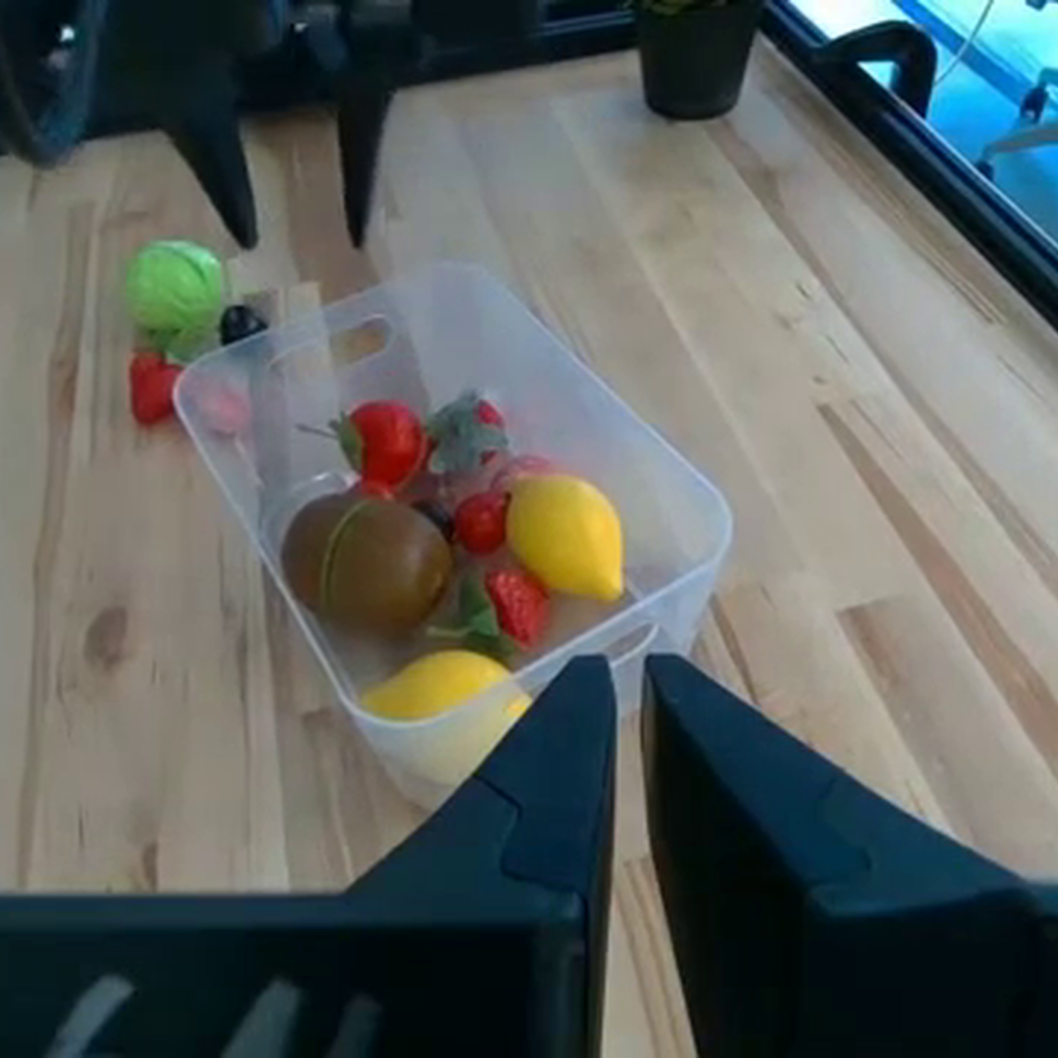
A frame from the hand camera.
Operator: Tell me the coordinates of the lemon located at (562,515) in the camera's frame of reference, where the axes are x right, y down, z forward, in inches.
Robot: (0.2, -0.2, 13.0)
